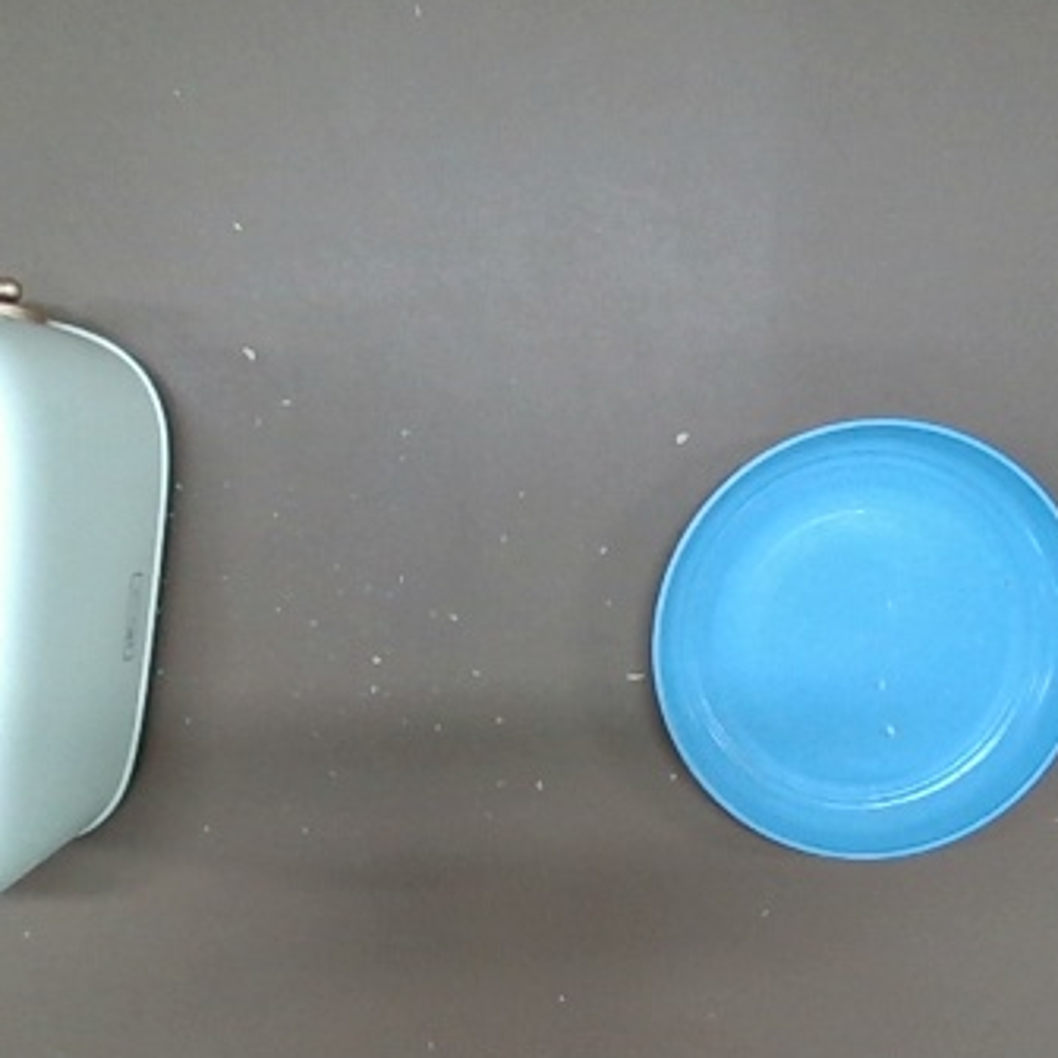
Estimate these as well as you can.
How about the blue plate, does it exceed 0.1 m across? yes
